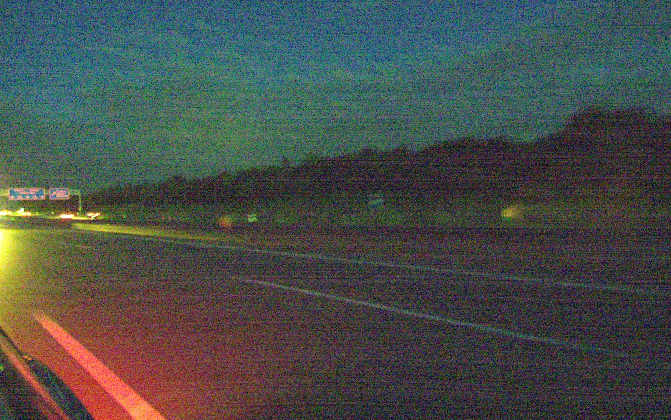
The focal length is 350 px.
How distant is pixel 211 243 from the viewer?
17.0 meters

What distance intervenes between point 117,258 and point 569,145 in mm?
34436

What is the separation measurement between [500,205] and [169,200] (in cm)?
6989

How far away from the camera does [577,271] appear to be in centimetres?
787

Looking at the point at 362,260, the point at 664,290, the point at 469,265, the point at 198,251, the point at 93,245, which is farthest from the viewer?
the point at 93,245

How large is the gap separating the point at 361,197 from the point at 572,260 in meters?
33.7

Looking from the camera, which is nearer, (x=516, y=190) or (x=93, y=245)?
(x=93, y=245)

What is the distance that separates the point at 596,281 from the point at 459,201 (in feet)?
87.1

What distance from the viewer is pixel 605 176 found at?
26.5 m

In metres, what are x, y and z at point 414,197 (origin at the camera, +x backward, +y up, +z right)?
(-36.93, 1.14, 8.89)

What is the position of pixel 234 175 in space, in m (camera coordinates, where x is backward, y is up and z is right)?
(-64.20, 5.95, -17.71)

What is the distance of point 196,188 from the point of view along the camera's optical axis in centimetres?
6876

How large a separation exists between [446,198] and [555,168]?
9316mm

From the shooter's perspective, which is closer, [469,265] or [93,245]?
[469,265]

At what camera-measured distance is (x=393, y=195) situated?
38714mm

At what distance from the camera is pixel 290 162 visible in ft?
239

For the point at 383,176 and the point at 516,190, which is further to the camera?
the point at 383,176

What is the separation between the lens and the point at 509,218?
88.9 feet

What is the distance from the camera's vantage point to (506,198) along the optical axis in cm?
3021

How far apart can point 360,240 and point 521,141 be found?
27.0m

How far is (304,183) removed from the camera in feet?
161

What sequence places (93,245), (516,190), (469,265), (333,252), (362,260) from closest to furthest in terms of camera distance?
1. (469,265)
2. (362,260)
3. (333,252)
4. (93,245)
5. (516,190)

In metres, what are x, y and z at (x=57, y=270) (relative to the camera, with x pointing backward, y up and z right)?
(-9.42, -1.62, -7.36)
